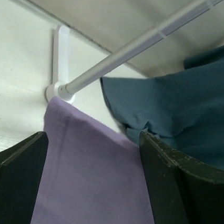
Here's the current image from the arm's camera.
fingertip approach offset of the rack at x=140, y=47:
18.2 cm
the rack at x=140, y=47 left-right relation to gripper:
right
